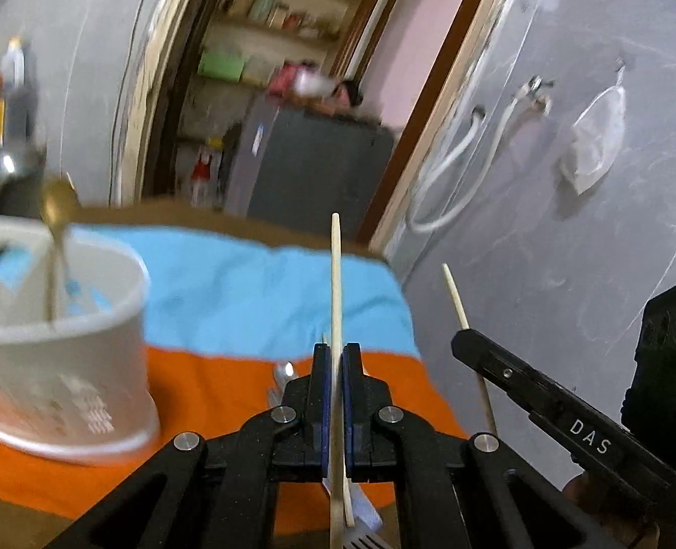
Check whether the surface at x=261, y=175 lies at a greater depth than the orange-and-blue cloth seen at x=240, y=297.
Yes.
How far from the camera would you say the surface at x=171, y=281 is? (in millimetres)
273 millimetres.
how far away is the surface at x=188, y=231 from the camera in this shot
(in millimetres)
325 millimetres.
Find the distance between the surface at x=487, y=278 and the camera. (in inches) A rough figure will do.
28 inches.
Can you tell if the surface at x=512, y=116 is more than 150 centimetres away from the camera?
No.
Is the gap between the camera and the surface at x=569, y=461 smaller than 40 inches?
Yes.
